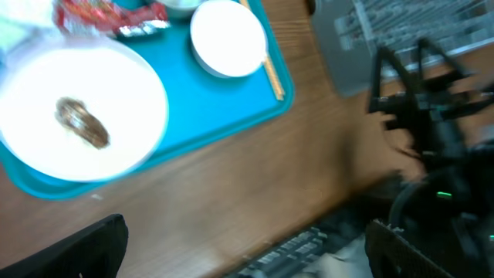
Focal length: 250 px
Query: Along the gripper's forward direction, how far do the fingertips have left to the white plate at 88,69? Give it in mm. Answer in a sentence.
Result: Along the gripper's pointing direction, the white plate at 88,69 lies ahead of the fingertips by 262 millimetres.
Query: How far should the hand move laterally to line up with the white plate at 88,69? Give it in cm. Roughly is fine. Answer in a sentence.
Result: Measured sideways from the fingers, the position of the white plate at 88,69 is 21 centimetres to the left.
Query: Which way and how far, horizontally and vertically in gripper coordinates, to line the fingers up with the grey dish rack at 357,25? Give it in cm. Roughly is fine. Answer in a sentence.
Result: The alignment correction needed for the grey dish rack at 357,25 in the gripper's frame is 19 centimetres to the right and 6 centimetres up.
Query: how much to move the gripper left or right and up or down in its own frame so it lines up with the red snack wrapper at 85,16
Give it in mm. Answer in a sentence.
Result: Aligning the claw with the red snack wrapper at 85,16 in the gripper's own frame takes 203 millimetres to the left and 74 millimetres up.
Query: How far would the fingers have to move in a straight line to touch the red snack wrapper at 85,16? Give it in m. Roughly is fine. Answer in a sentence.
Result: Right now, the red snack wrapper at 85,16 is 0.35 metres from the gripper tips.
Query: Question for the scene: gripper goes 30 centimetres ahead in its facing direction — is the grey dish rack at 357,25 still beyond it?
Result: yes
